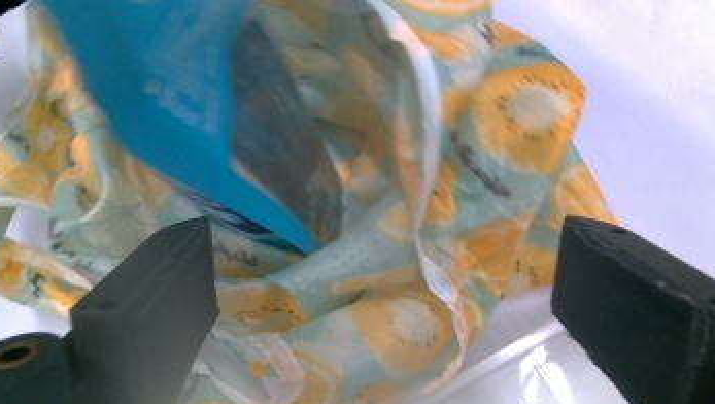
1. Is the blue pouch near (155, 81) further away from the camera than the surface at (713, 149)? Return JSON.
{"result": false}
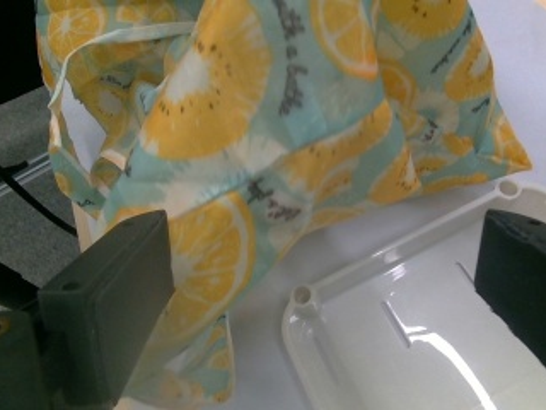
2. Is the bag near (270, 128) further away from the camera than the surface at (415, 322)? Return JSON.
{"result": false}
